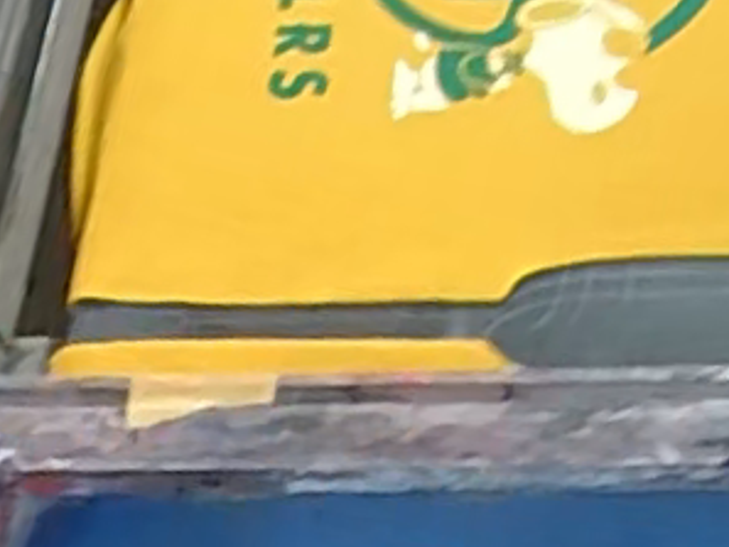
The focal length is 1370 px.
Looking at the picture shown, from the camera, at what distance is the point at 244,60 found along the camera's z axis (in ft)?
2.140

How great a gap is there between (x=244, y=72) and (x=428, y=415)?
0.701ft

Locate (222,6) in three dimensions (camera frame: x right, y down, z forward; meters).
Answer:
(-0.071, -0.134, 0.680)

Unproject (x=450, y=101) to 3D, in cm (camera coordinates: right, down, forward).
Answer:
(4.0, -8.1, 63.7)

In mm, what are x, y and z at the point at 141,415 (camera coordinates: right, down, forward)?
(-84, 53, 531)

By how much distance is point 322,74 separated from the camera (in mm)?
646

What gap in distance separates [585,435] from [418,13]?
24.6 cm

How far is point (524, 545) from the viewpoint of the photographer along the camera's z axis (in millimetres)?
517

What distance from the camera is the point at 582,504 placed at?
522 mm

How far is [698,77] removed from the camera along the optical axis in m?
0.632

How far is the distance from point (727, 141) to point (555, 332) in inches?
4.98

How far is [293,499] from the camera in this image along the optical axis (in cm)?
53.3

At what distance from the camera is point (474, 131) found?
0.626 meters

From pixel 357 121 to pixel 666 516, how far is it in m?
0.232

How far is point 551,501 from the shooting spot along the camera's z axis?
52.3 centimetres

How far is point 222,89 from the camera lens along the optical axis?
64.8 centimetres

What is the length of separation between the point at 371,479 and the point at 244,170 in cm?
17.4

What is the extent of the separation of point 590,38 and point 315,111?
0.139 m
